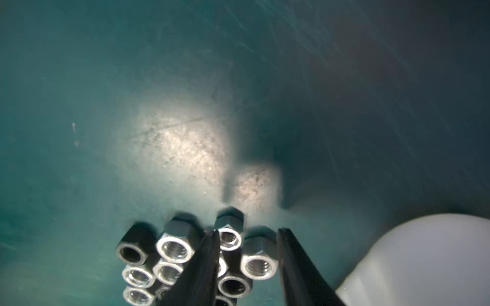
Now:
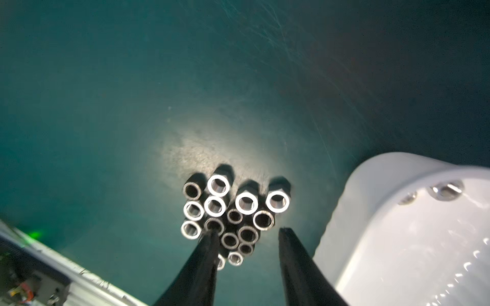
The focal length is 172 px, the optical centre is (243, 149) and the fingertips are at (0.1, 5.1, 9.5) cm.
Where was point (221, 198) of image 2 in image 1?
[179, 264]
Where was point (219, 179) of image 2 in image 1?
[175, 241]
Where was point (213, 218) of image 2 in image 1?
[168, 287]
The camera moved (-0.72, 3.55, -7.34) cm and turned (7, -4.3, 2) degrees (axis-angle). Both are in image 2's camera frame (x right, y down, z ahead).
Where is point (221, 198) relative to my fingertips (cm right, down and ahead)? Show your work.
In image 1: (179, 264)
Lens distortion: small
With the camera's turn undone = (179, 264) rotated by (-7, 4.3, -2) degrees = (193, 296)
Disparity in y = 296 - 198 = 98 px
Pixels from centre = 296 - 149 = 147 px
Depth = (focal length · move down - pixels from centre · move ahead) / disparity = (172 · 3.55 - 147 · (-7.34)) / 98 = (610.6 - (-1078.98)) / 98 = 1689.58 / 98 = 17.2 cm
Right of the camera ≈ -2.2 cm
Down from the camera ≈ 4.5 cm
From the fingertips = (right, down, depth) - fingertips = (-2.2, 4.5, 17.2) - (0.1, 5.1, 9.5) = (-2.3, -0.6, 7.7) cm
Would closing now pinch that exact spot? no
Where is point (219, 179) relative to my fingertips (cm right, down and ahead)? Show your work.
In image 1: (175, 241)
Lens distortion: small
With the camera's turn undone = (175, 241) rotated by (-7, 4.3, -2) degrees = (189, 269)
Disparity in y = 269 - 179 = 90 px
Pixels from centre = 269 - 149 = 120 px
Depth = (focal length · move down - pixels from centre · move ahead) / disparity = (172 · 3.55 - 120 · (-7.34)) / 90 = (610.6 - (-880.8)) / 90 = 1491.4 / 90 = 16.6 cm
Right of the camera ≈ -2.3 cm
Down from the camera ≈ 2.7 cm
From the fingertips = (right, down, depth) - fingertips = (-2.3, 2.7, 16.6) - (0.1, 5.1, 9.5) = (-2.4, -2.4, 7.1) cm
Would closing now pinch that exact spot? no
